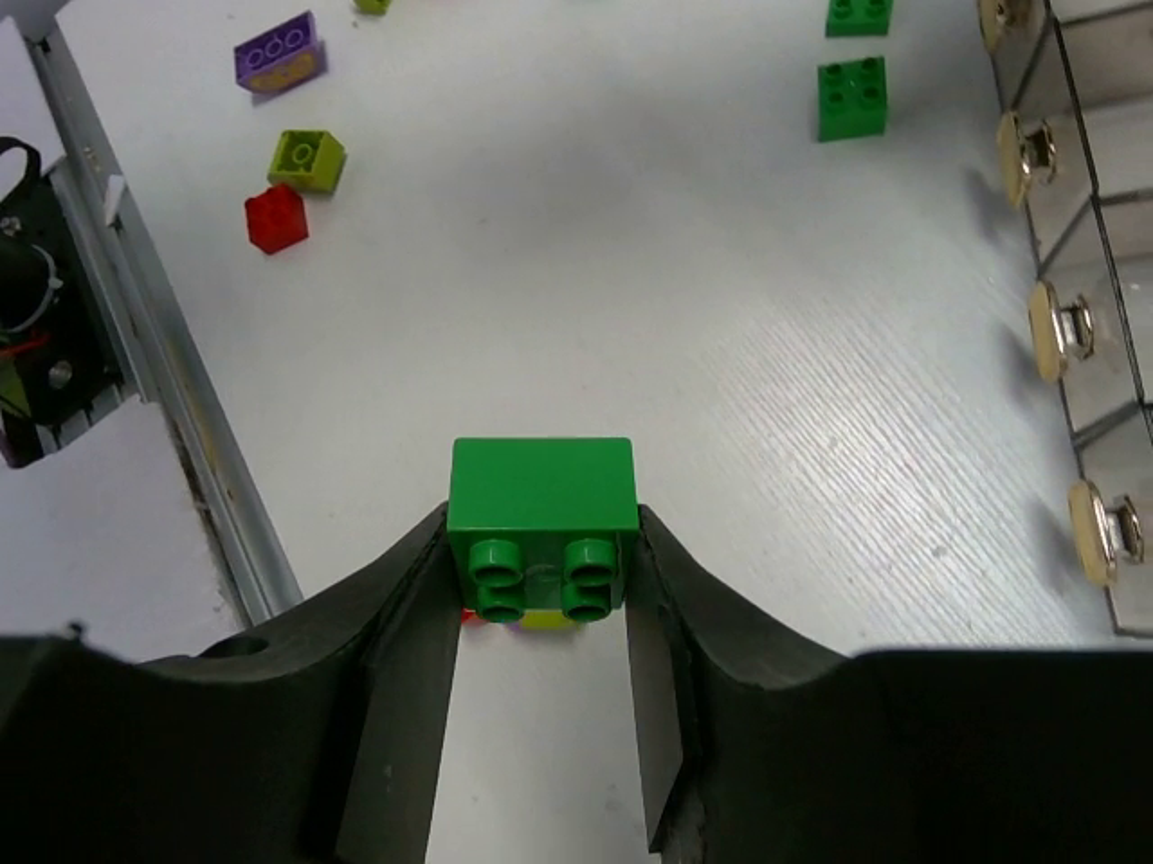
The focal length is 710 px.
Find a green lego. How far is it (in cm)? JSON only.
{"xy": [543, 508], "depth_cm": 12.2}
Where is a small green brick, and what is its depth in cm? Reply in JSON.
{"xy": [310, 157], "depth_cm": 44.6}
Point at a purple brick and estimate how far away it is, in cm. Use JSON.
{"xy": [281, 58], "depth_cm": 46.9}
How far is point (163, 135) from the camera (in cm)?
52.4
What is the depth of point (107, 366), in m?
0.476
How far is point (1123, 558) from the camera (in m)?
0.247
